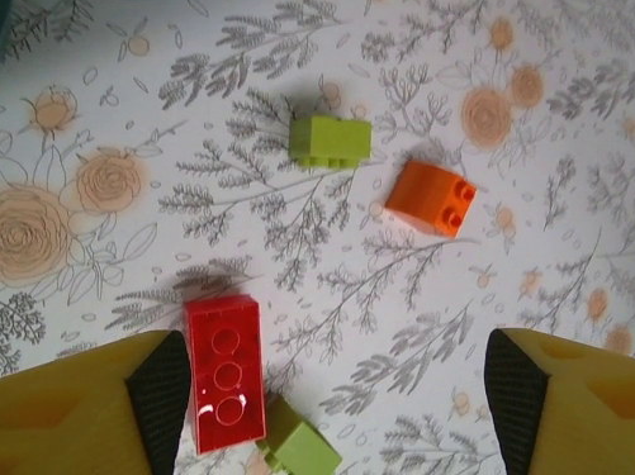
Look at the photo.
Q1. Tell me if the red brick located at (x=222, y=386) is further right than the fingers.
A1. Nope.

